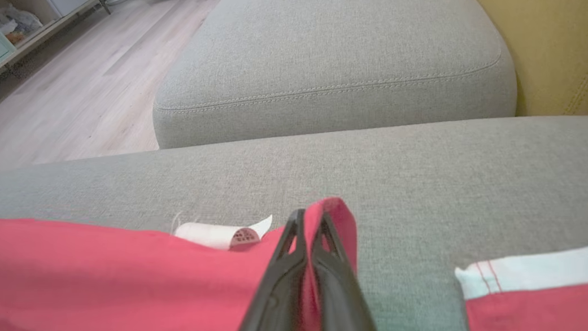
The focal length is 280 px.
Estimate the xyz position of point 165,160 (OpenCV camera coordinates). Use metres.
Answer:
(-0.133, -0.004, 0.296)

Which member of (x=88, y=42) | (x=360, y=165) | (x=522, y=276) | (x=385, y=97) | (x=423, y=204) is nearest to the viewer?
(x=522, y=276)

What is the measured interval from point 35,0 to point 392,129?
9.287 ft

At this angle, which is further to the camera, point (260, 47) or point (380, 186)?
point (260, 47)

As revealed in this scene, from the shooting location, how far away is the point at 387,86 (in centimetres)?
35.8

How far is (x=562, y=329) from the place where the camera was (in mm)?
94

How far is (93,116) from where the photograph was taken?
4.174ft

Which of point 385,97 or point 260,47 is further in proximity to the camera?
point 260,47

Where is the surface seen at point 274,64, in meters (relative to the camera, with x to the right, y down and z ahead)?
(-0.027, -0.141, 0.411)

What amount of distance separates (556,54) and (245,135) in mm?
398

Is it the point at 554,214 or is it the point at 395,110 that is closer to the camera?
the point at 554,214

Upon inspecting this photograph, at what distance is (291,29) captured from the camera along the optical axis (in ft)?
1.487

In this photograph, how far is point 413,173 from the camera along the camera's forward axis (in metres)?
0.202

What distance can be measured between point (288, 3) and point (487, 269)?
0.528 m

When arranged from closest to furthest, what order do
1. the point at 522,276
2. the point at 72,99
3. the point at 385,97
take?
the point at 522,276 < the point at 385,97 < the point at 72,99

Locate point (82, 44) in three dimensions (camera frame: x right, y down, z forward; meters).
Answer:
(-1.504, -0.857, 2.090)

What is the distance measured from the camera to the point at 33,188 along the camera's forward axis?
0.305 metres

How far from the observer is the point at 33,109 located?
4.962ft

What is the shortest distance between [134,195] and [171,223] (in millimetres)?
65

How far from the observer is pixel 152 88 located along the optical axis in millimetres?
1301

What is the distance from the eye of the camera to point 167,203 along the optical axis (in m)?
0.231

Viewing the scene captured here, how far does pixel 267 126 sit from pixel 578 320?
365 mm

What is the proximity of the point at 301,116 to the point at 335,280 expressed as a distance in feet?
1.104
